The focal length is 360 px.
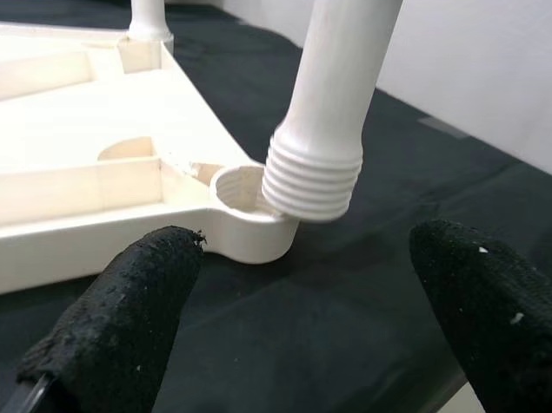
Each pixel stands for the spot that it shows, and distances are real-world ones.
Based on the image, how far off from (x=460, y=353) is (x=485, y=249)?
2.3 centimetres

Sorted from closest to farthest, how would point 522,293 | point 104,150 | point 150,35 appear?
point 522,293, point 104,150, point 150,35

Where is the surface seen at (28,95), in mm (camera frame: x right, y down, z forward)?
(-208, -94, 299)

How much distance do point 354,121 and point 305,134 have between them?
2.2 cm

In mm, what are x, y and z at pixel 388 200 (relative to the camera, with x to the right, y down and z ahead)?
(86, -4, 272)

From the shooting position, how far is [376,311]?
17.8cm

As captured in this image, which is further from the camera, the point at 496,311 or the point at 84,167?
the point at 84,167

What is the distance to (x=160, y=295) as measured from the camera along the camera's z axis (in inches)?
2.89

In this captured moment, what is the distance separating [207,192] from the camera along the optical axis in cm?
18.7

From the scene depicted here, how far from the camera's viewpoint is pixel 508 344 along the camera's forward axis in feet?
0.206

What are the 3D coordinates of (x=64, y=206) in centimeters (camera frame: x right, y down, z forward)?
(-11.4, 0.0, 19.2)

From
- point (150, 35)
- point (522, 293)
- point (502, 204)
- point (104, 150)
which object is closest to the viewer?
point (522, 293)

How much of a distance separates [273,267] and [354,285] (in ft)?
0.145

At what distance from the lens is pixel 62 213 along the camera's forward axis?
19.2 centimetres

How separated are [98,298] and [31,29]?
0.414 meters

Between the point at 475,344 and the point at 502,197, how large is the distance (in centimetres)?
29.3

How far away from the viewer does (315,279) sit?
188 mm

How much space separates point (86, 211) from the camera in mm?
198

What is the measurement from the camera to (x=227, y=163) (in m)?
0.220

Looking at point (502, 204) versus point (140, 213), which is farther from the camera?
point (502, 204)

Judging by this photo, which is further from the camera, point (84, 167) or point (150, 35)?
point (150, 35)

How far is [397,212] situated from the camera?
261mm
